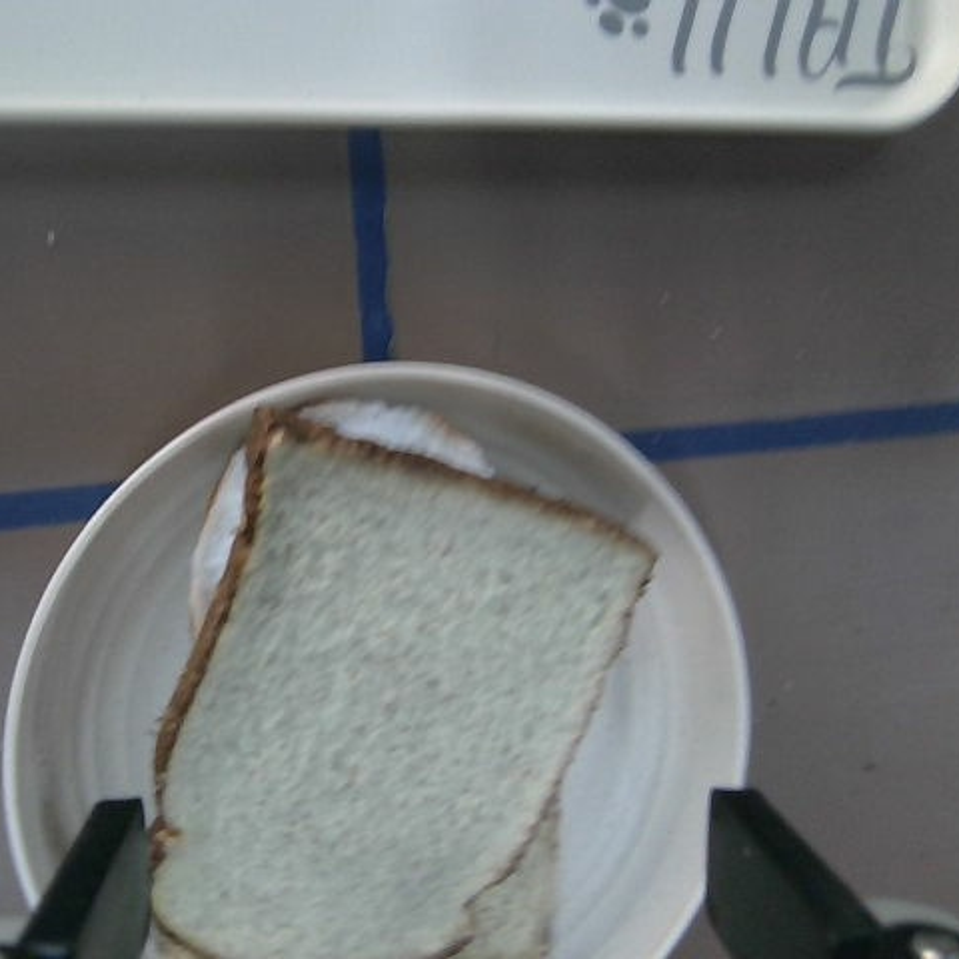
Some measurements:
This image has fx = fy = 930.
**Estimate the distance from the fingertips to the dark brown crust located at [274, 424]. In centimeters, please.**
8.6 centimeters from the fingertips.

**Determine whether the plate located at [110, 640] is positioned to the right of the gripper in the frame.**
Nope.

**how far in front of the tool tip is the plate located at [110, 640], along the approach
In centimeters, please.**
Something like 8.2 centimeters.

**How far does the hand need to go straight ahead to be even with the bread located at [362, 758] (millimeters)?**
Estimated 65 millimeters.

